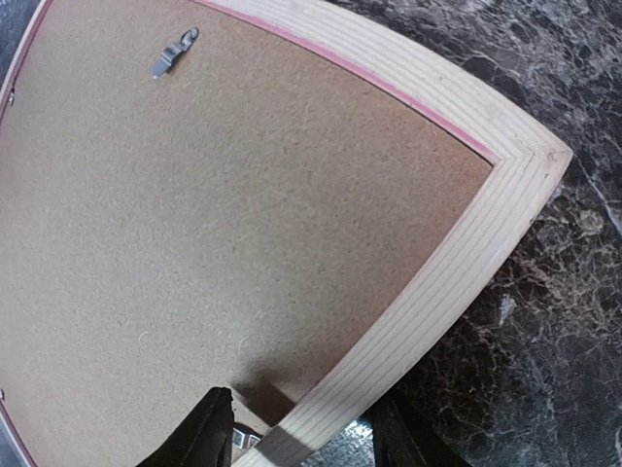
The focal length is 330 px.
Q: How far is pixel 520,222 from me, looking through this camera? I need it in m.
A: About 0.073 m.
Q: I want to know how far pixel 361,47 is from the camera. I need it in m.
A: I'd estimate 0.089 m.
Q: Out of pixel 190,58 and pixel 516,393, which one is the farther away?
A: Pixel 190,58.
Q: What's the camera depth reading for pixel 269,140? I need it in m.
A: Approximately 0.103 m.
